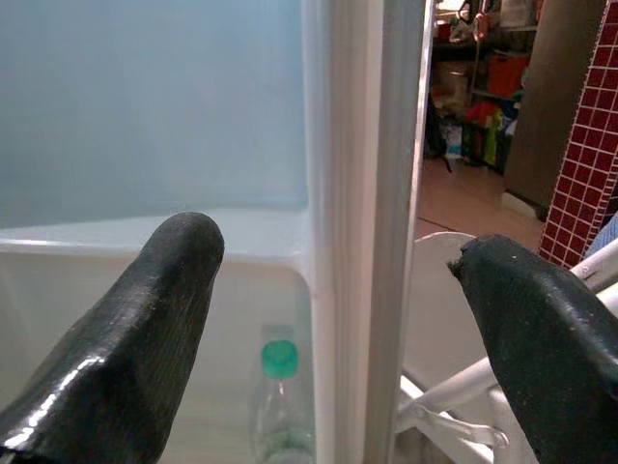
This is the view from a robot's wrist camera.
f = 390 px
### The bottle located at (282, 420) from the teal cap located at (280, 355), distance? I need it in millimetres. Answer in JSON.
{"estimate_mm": 85}

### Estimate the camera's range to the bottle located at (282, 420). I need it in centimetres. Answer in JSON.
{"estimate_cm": 35.4}

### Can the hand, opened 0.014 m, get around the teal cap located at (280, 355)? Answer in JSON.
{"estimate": false}

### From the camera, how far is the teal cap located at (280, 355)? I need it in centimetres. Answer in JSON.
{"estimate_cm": 31.2}

